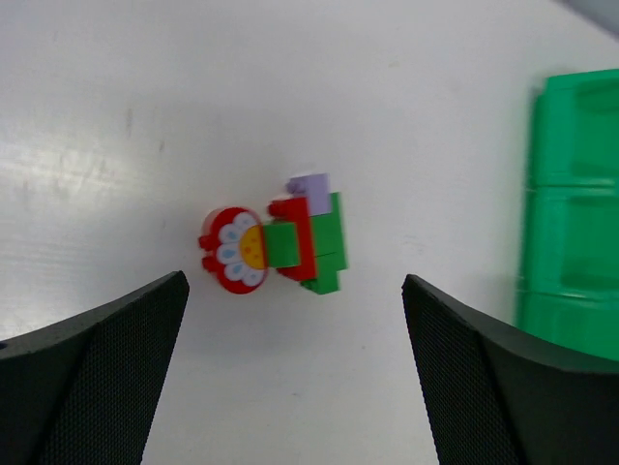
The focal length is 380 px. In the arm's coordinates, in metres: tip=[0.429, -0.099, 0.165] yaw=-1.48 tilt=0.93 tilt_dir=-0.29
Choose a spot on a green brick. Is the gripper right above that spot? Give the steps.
Green brick: pixel (280, 232)
Where the gripper would land: (218, 252)
Gap right in the image ~ 0.042 m
Gap up in the image ~ 0.014 m
Image right, in the arm's axes = (cos(yaw), sin(yaw)) = (cos(-1.48), sin(-1.48)) = (0.091, -0.996)
Image up, in the arm's axes = (-sin(yaw), cos(yaw)) = (0.996, 0.091)
Move = gap right * image right + gap up * image up = 0.042 * (0.091, -0.996) + 0.014 * (0.996, 0.091) = (0.018, -0.041) m
New position = tip + move = (0.429, -0.099) + (0.018, -0.041) = (0.447, -0.140) m
Length of the move = sqrt(0.018**2 + (-0.041)**2) = 0.045 m
Lined up (within 0.02 m)? 0.045 >= 0.02, so no
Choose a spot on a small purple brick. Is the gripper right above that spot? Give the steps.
Small purple brick: pixel (312, 186)
Where the gripper would land: (218, 252)
Gap right in the image ~ 0.072 m
Gap up in the image ~ 0.050 m
Image right, in the arm's axes = (cos(yaw), sin(yaw)) = (cos(-1.48), sin(-1.48)) = (0.091, -0.996)
Image up, in the arm's axes = (-sin(yaw), cos(yaw)) = (0.996, 0.091)
Move = gap right * image right + gap up * image up = 0.072 * (0.091, -0.996) + 0.050 * (0.996, 0.091) = (0.056, -0.067) m
New position = tip + move = (0.429, -0.099) + (0.056, -0.067) = (0.485, -0.166) m
Length of the move = sqrt(0.056**2 + (-0.067)**2) = 0.087 m
Lined up (within 0.02 m)? 0.087 >= 0.02, so no
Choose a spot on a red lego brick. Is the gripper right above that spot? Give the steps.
Red lego brick: pixel (291, 210)
Where the gripper would land: (218, 252)
Gap right in the image ~ 0.055 m
Gap up in the image ~ 0.030 m
Image right, in the arm's axes = (cos(yaw), sin(yaw)) = (cos(-1.48), sin(-1.48)) = (0.091, -0.996)
Image up, in the arm's axes = (-sin(yaw), cos(yaw)) = (0.996, 0.091)
Move = gap right * image right + gap up * image up = 0.055 * (0.091, -0.996) + 0.030 * (0.996, 0.091) = (0.035, -0.052) m
New position = tip + move = (0.429, -0.099) + (0.035, -0.052) = (0.464, -0.151) m
Length of the move = sqrt(0.035**2 + (-0.052)**2) = 0.063 m
Lined up (within 0.02 m)? 0.063 >= 0.02, so no
